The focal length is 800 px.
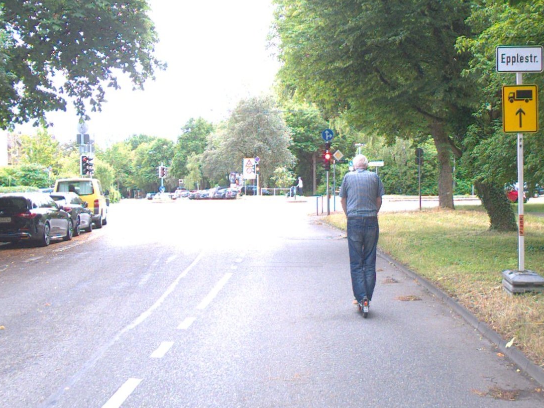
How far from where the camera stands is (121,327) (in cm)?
897

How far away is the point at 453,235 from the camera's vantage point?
2019cm

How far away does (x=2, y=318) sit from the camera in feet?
32.2

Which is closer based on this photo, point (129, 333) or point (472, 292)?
point (129, 333)

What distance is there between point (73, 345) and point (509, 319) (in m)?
4.37

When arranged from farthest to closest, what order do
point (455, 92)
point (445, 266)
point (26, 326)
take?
point (455, 92)
point (445, 266)
point (26, 326)

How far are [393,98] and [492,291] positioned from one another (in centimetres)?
1097

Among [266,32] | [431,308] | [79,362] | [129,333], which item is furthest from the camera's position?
[266,32]

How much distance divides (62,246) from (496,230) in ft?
38.2

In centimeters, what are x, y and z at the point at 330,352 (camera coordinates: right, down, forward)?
(55, 132, 753)

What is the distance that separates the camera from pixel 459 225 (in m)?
23.1

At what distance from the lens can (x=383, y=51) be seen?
20.2 metres

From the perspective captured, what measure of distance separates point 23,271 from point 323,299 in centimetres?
666

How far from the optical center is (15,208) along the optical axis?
850 inches

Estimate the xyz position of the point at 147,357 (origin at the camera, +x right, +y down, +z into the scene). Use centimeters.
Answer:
(-112, 132, 737)

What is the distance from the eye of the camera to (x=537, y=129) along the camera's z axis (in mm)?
10060

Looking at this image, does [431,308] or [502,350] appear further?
[431,308]

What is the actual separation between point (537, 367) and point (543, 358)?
13cm

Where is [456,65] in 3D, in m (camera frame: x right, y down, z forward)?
(4.24, -3.04, 18.19)

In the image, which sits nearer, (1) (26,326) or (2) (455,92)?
(1) (26,326)

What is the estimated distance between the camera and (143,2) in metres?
21.0

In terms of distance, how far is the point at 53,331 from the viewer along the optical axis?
877 cm

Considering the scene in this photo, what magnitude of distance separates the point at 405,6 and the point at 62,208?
12450 millimetres
